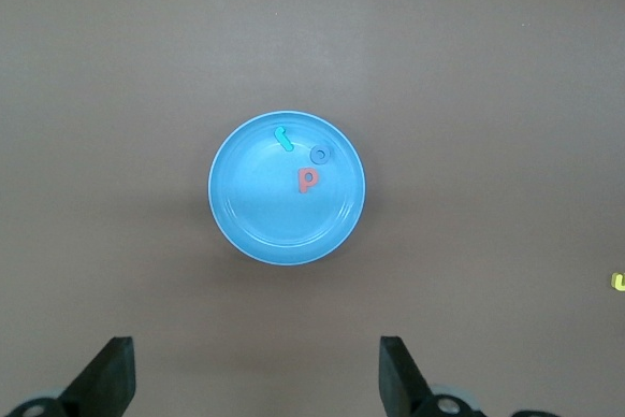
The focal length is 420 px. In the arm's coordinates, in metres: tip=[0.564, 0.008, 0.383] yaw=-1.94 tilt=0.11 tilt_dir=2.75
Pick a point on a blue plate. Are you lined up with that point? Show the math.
Blue plate: pixel (287, 175)
Spot straight below the gripper: (277, 178)
Gap right in the image: about 0.013 m
Gap up in the image: about 0.003 m
Image right, in the arm's axes = (cos(yaw), sin(yaw)) = (cos(-1.94), sin(-1.94)) = (-0.361, -0.933)
Image up, in the arm's axes = (-sin(yaw), cos(yaw)) = (0.933, -0.361)
Move = gap right * image right + gap up * image up = 0.013 * (-0.361, -0.933) + 0.003 * (0.933, -0.361) = (-0.002, -0.013) m
New position = tip + move = (0.564, 0.008) + (-0.002, -0.013) = (0.562, -0.005) m
Distance to move = sqrt((-0.002)^2 + (-0.013)^2) = 0.013 m
Lined up (within 0.02 m)? 0.013 < 0.02, so yes
